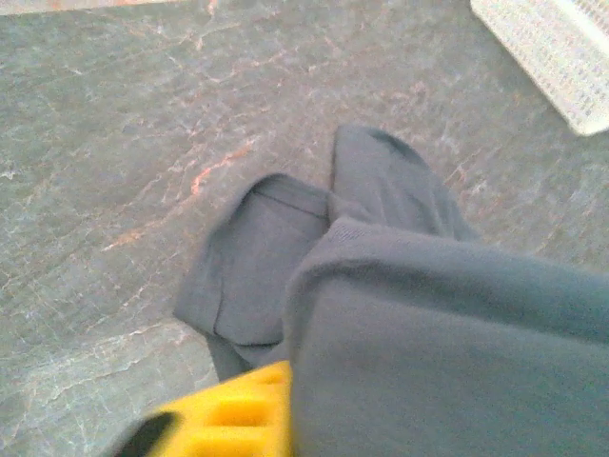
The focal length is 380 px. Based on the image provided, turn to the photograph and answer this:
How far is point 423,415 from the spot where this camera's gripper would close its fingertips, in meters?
0.04

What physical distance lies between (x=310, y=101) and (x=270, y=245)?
19.2cm

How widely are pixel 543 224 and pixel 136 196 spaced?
43.0 cm

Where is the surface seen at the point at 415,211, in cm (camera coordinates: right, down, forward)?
(11.8, -1.8, 38.1)

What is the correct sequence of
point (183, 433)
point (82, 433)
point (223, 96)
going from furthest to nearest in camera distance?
point (223, 96) → point (82, 433) → point (183, 433)

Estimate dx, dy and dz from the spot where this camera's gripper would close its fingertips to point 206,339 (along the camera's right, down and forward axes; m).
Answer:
(-0.076, 0.054, 0.207)

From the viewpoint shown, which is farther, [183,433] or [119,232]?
[119,232]

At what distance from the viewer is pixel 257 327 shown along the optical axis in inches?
11.69

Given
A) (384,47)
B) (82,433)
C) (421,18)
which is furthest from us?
(421,18)

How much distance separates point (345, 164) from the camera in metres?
0.39

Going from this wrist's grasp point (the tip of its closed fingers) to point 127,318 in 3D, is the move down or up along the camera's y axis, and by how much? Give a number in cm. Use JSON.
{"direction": "down", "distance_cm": 3.6}

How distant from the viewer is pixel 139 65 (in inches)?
16.32

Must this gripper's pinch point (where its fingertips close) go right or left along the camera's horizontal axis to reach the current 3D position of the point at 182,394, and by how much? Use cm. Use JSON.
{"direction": "left", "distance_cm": 9.0}

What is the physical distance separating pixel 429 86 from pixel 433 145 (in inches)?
3.89

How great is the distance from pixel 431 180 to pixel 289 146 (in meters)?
0.16

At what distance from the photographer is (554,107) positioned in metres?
0.51

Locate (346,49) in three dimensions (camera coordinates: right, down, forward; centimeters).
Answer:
(6.1, -23.6, 48.7)

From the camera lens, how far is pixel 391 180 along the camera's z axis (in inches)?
15.48

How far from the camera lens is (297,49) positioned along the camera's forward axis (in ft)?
1.54

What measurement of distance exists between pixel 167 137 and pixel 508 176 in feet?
1.26

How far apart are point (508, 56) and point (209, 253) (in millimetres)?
519

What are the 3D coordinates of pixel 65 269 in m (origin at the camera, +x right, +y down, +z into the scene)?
(-0.193, 0.033, 0.305)

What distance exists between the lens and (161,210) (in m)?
0.34

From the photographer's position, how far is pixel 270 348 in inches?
11.71

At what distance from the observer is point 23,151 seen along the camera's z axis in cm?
34.5

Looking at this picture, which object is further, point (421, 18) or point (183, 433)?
point (421, 18)

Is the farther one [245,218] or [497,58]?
[497,58]
